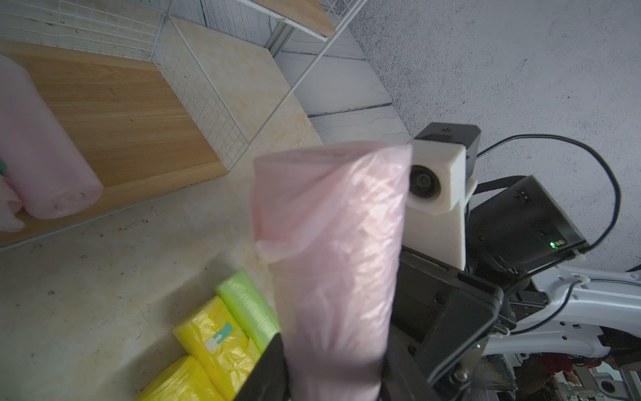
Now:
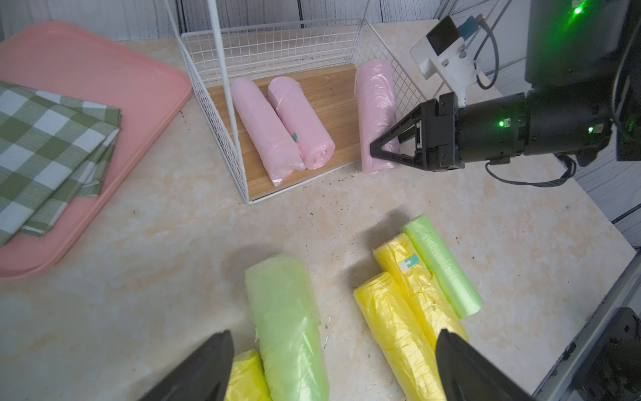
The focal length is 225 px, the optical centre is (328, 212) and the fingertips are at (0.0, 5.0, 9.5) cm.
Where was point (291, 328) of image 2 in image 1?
out of view
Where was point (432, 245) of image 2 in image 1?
[250, 304]
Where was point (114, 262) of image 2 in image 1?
out of view
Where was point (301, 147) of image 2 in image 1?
[18, 186]
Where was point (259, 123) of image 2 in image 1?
out of view
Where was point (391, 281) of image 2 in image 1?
[193, 371]
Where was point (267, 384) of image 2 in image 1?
out of view
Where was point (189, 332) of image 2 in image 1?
out of view
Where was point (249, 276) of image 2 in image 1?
out of view
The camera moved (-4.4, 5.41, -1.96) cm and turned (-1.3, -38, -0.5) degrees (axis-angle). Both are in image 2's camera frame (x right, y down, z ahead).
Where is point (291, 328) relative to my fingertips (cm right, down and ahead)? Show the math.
In image 1: out of view, so can't triangulate
Estimated depth ≈ 21.0 cm
Right of the camera ≈ -3.5 cm
Down from the camera ≈ 10.2 cm
From the fingertips = (right, down, depth) − fingertips = (-3.5, 10.2, 21.0) − (0.0, 5.0, 9.5) = (-3.5, 5.2, 11.5) cm
Would closing now pinch that exact spot? no
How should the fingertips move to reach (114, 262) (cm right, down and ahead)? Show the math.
In image 1: out of view, so can't triangulate
Estimated depth ≈ 23.6 cm
Right of the camera ≈ -22.6 cm
Down from the camera ≈ 4.9 cm
From the fingertips = (right, down, depth) − fingertips = (-22.6, 4.9, 23.6) − (0.0, 5.0, 9.5) = (-22.6, -0.1, 14.1) cm
Would closing now pinch that exact spot? no
